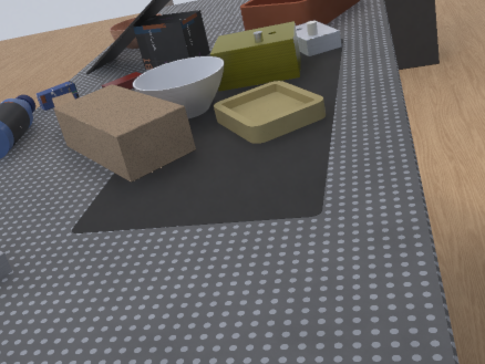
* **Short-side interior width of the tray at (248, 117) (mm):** 70 millimeters
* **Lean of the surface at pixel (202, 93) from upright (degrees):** 29 deg
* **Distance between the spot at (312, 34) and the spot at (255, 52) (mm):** 117 millimeters
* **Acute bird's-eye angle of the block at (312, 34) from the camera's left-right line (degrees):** 74 deg
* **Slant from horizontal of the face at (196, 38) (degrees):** 90 deg
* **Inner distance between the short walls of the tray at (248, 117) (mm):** 85 millimeters
